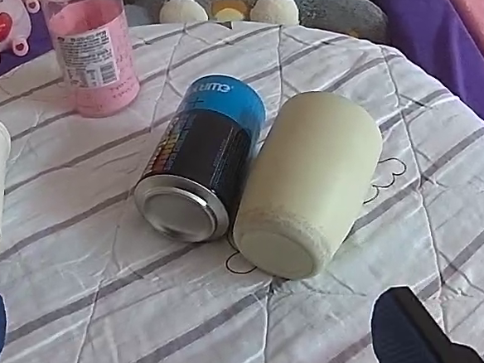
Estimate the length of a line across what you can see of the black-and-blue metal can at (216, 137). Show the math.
Physical span ≈ 12.5 cm
Endpoints: (167, 235), (244, 83)
Apparent span = √((244 − 167)² + (235 − 83)²) = 170 px
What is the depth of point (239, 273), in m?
0.32
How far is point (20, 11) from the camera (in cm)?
86.3
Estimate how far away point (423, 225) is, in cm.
32.7
